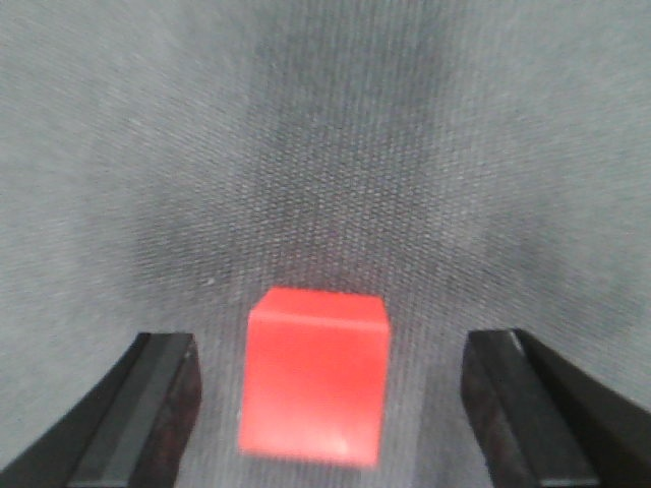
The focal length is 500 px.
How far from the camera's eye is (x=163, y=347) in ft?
0.338

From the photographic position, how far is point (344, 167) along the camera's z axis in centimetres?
14.8

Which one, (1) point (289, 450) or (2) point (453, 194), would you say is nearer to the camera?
(1) point (289, 450)

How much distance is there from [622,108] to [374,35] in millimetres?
73

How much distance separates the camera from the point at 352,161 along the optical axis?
0.485ft

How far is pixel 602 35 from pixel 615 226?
54mm

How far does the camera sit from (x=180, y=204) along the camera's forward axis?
0.150 metres

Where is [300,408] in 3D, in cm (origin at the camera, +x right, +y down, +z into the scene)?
(-0.6, 4.2, 11.5)

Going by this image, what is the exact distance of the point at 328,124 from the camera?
147mm

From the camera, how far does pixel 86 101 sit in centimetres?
14.9

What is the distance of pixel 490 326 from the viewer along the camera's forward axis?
150 mm

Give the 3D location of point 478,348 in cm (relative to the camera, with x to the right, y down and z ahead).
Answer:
(3.1, 2.5, 10.3)

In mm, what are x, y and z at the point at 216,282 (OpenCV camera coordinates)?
(-33, 17, 151)

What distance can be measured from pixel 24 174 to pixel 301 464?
0.120 meters

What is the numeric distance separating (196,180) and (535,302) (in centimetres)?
10.6

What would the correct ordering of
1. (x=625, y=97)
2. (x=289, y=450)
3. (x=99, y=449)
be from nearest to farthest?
1. (x=99, y=449)
2. (x=289, y=450)
3. (x=625, y=97)

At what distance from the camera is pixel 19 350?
154 millimetres

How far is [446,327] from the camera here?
0.150 m

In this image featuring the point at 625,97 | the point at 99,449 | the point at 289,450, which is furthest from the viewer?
the point at 625,97

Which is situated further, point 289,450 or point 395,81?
point 395,81

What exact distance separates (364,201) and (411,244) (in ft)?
0.061

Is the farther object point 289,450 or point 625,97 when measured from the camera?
point 625,97

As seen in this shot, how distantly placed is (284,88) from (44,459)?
0.354 feet
